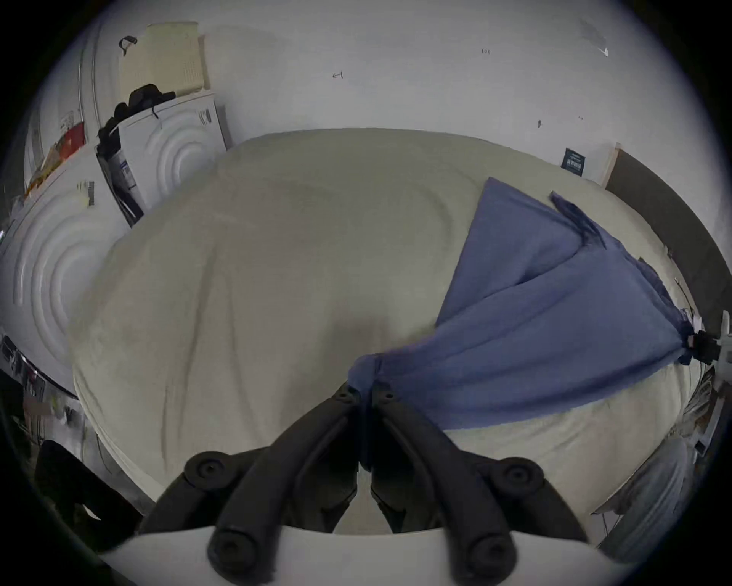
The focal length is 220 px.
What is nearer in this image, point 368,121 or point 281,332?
point 281,332

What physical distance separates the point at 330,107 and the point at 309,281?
100.8cm

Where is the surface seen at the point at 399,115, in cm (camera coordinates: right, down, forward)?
(14.8, -80.3, 74.6)

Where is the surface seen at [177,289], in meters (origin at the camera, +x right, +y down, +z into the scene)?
(-0.229, -0.005, 0.197)

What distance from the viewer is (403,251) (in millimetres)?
217

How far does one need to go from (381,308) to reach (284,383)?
0.318 ft

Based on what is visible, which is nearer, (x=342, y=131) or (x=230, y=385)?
(x=230, y=385)

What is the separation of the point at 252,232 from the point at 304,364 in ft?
0.64

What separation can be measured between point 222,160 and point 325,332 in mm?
817

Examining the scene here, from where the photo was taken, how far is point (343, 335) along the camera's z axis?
165 mm

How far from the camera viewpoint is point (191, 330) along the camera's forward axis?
0.17 m

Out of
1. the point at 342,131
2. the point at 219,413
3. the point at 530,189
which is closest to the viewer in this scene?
the point at 219,413

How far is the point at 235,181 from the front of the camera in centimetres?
38.0

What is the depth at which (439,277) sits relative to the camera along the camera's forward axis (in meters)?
0.20

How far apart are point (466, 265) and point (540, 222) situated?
184mm

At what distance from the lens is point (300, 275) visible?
20.3 centimetres

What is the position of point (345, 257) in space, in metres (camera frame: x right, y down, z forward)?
(-0.022, -0.036, 0.215)

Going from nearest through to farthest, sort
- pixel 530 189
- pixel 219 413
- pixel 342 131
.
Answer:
pixel 219 413, pixel 530 189, pixel 342 131

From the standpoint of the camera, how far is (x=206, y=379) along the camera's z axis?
0.14 m

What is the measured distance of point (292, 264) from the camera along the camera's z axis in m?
0.21

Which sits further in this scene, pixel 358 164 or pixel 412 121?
pixel 412 121

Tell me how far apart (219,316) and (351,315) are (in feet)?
0.43

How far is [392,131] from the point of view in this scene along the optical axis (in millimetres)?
713
